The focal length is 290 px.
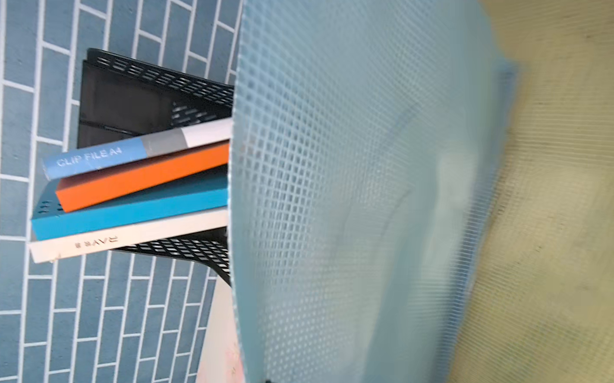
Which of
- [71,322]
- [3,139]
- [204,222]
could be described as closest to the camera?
[204,222]

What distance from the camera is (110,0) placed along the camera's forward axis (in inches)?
16.79

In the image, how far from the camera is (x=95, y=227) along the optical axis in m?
0.257

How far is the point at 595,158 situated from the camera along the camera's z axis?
0.212 m

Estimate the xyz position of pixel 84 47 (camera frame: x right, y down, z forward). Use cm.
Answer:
(-33.8, -20.5, 41.3)

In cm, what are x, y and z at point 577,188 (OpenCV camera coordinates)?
(16.7, 0.0, 21.5)

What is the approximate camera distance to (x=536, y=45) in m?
0.246

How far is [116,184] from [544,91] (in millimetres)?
354

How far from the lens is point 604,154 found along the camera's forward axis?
210 mm

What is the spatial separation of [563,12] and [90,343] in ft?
2.432

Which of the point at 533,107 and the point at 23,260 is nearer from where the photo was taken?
the point at 533,107

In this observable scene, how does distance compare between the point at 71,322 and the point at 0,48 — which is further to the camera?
the point at 71,322

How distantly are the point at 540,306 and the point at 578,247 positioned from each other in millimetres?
42

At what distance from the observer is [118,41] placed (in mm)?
441

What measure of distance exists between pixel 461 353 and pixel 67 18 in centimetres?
60.7

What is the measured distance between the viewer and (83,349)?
473 millimetres

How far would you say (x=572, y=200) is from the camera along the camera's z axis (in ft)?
0.706

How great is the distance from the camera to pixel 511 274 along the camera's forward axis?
0.228m

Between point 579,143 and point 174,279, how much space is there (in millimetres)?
601

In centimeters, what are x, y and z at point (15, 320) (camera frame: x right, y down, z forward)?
(-49.1, 20.2, 39.9)

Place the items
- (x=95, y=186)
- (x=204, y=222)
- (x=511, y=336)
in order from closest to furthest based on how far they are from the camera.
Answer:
(x=511, y=336)
(x=95, y=186)
(x=204, y=222)

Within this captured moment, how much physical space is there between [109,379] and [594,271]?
28.76 inches

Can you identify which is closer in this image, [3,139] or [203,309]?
[3,139]
